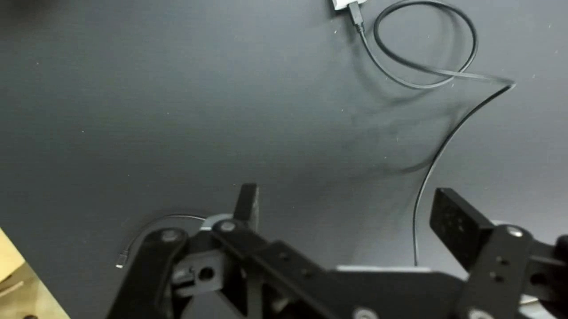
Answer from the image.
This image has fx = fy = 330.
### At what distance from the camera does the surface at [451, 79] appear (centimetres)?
About 40.2 centimetres.

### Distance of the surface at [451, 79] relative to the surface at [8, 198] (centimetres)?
About 64.9 centimetres.

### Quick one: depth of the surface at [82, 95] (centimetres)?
About 43.4 centimetres.

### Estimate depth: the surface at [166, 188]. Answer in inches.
About 18.6 inches.

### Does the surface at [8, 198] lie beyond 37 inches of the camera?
Nope.

